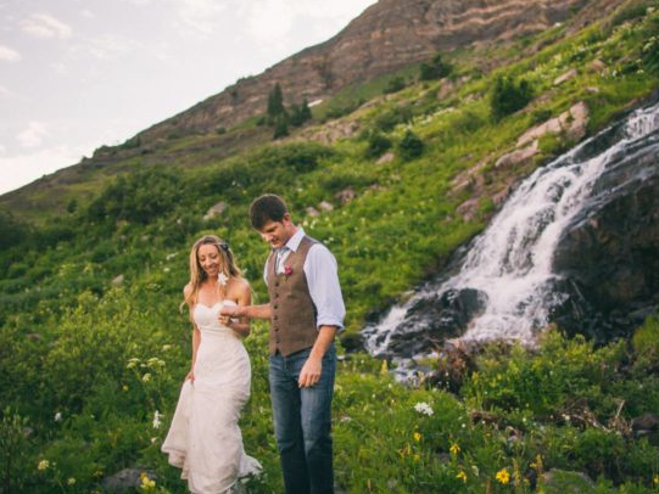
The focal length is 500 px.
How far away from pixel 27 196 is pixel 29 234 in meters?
49.8

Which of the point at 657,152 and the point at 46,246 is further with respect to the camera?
the point at 46,246

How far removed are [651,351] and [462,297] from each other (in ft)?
17.6

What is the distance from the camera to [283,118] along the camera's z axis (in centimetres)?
6598

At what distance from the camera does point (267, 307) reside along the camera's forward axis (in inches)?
203

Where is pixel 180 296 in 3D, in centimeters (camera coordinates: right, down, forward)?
(-437, 148, 1600)

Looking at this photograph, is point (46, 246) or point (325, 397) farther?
point (46, 246)

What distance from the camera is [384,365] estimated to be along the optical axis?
29.9 feet

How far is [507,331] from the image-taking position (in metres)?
11.9

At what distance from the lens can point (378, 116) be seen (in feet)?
141

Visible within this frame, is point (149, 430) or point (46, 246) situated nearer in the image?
point (149, 430)

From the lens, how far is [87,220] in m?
25.5

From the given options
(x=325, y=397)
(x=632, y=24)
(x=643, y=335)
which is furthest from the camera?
(x=632, y=24)

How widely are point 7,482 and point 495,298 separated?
11.0m

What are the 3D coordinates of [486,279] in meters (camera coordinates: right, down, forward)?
(4.65, 0.95, 14.36)

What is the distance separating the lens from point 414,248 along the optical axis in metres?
17.6

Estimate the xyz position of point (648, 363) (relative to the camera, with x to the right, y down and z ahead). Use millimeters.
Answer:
(5667, 2069, 8264)

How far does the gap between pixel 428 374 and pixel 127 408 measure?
5.31 meters

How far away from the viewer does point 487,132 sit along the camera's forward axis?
82.9 ft

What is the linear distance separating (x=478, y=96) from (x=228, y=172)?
1956 centimetres

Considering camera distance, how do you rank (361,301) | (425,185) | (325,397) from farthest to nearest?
(425,185) → (361,301) → (325,397)

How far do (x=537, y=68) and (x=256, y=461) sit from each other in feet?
109

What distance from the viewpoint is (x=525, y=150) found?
19809 millimetres
